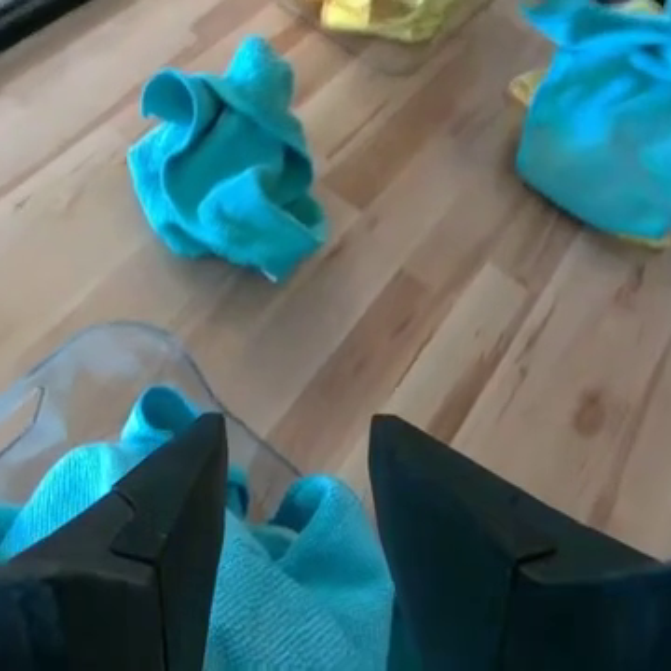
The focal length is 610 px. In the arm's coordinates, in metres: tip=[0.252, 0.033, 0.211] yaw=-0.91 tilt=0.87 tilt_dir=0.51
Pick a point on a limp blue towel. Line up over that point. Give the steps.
Limp blue towel: at (306, 625)
Where the gripper would land: (198, 593)
Error right in the image ≈ 0.023 m
Error up in the image ≈ -0.023 m
Image right, in the arm's axes = (cos(yaw), sin(yaw)) = (cos(-0.91), sin(-0.91)) = (0.614, -0.790)
Image up, in the arm's axes = (-sin(yaw), cos(yaw)) = (0.790, 0.614)
Move = error right × image right + error up × image up = 0.023 × (0.614, -0.790) + (-0.023) × (0.790, 0.614) = (-0.004, -0.032) m
Goal = tip + move = (0.252, 0.033) + (-0.004, -0.032) = (0.248, 0.001) m
Distance to move = √((-0.004)² + (-0.032)²) = 0.032 m
Lined up already (within 0.02 m)? 0.032 ≥ 0.02, so no
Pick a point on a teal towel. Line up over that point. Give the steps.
Teal towel: at (219, 161)
Where the gripper would land: (198, 593)
Error right in the image ≈ -0.003 m
Error up in the image ≈ 0.225 m
Image right, in the arm's axes = (cos(yaw), sin(yaw)) = (cos(-0.91), sin(-0.91)) = (0.614, -0.790)
Image up, in the arm's axes = (-sin(yaw), cos(yaw)) = (0.790, 0.614)
Move = error right × image right + error up × image up = -0.003 × (0.614, -0.790) + 0.225 × (0.790, 0.614) = (0.176, 0.141) m
Goal = tip + move = (0.252, 0.033) + (0.176, 0.141) = (0.428, 0.174) m
Distance to move = √(0.176² + 0.141²) = 0.226 m
Lined up already (within 0.02 m)? 0.226 ≥ 0.02, so no
